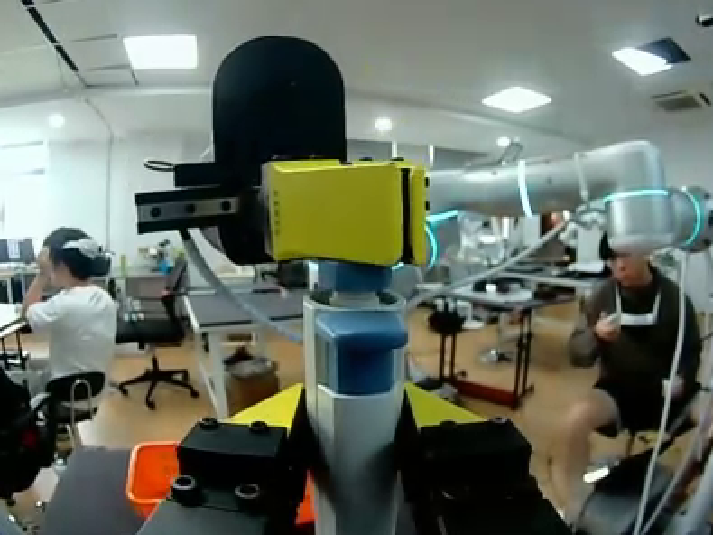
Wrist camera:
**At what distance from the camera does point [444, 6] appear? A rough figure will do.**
approx. 210 cm

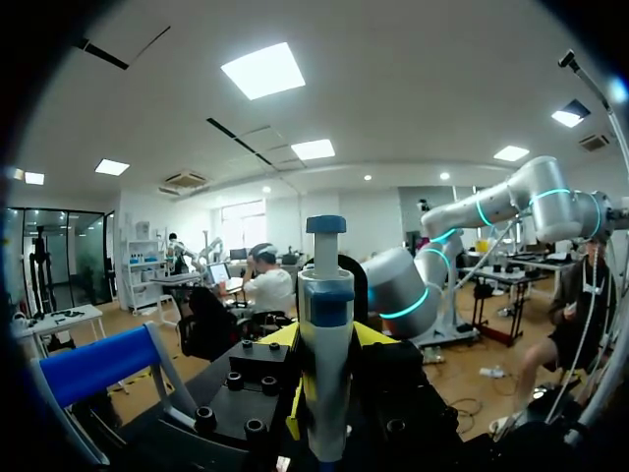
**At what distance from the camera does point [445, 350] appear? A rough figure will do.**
approx. 167 cm

